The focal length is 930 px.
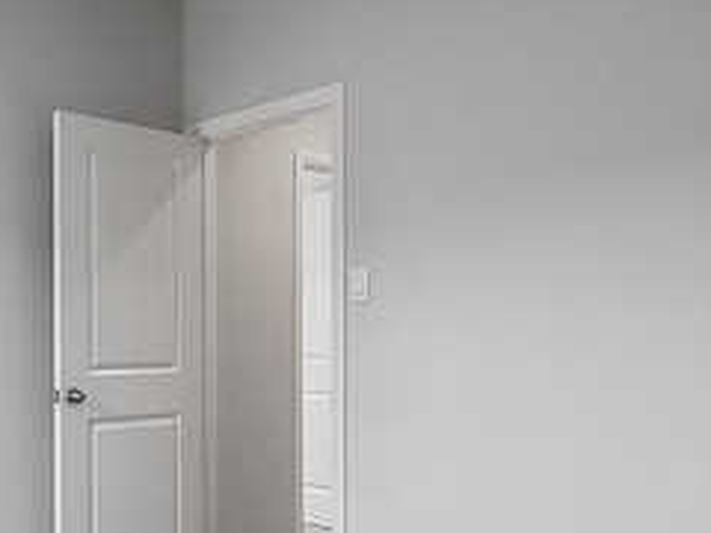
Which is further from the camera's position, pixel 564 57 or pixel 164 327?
pixel 164 327

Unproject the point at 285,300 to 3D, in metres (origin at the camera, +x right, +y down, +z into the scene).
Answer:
(-0.34, 0.16, 4.49)

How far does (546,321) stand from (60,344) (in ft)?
5.41

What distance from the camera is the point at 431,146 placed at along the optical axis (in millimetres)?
3249

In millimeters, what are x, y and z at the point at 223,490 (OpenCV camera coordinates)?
(-588, 1002, 4106)

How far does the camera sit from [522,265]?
304 centimetres

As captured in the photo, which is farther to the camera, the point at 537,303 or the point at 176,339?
the point at 176,339

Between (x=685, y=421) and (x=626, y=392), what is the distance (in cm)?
17

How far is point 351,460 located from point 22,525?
1247mm

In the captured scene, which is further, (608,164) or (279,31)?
(279,31)

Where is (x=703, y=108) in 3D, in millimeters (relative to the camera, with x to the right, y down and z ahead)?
(856, -398, 2734)

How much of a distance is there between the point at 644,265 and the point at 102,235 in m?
1.86

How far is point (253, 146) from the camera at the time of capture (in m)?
4.39

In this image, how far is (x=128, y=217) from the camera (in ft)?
11.8

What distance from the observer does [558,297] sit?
2.96m

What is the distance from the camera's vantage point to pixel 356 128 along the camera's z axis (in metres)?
3.44

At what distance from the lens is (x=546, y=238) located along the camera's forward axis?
118 inches

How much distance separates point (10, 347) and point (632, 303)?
6.77ft

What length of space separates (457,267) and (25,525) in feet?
5.95

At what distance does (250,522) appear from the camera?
4.23 m

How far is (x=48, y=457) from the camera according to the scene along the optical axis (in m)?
3.38
